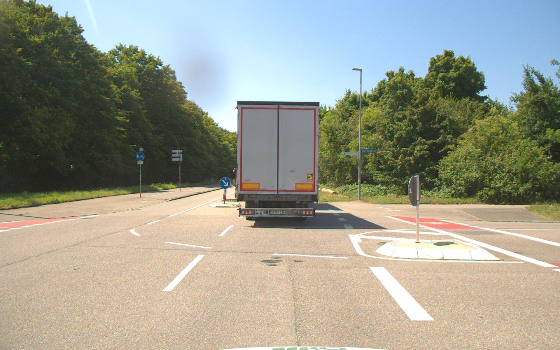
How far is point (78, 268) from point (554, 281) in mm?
7482

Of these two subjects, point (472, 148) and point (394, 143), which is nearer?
point (472, 148)

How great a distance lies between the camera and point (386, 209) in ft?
74.7

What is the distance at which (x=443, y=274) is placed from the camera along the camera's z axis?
23.9 ft

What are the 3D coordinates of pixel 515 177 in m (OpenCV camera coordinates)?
(12.32, 0.25, 25.11)

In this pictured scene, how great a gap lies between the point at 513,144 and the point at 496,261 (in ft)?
71.4

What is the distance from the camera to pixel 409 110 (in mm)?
33030

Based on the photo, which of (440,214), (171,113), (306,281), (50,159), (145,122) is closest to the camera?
(306,281)

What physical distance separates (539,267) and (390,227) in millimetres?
6846

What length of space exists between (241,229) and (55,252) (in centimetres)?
552

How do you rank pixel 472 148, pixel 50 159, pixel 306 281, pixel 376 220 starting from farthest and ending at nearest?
pixel 50 159, pixel 472 148, pixel 376 220, pixel 306 281

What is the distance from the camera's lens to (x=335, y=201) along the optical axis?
3047cm

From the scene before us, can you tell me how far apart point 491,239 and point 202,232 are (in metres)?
7.50

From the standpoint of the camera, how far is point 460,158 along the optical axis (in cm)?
2832

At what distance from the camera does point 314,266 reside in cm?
804

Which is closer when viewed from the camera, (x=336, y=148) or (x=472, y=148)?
(x=472, y=148)

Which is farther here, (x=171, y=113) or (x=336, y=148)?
(x=171, y=113)

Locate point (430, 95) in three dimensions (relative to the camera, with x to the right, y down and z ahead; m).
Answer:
(12.43, -6.28, 40.27)

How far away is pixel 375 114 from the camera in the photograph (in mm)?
40898

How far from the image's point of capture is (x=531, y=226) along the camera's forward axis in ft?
48.9

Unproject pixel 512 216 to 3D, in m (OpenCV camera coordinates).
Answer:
(9.22, 1.70, 19.06)

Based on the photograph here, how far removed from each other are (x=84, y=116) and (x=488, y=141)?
1552 inches

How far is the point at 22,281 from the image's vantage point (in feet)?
22.8
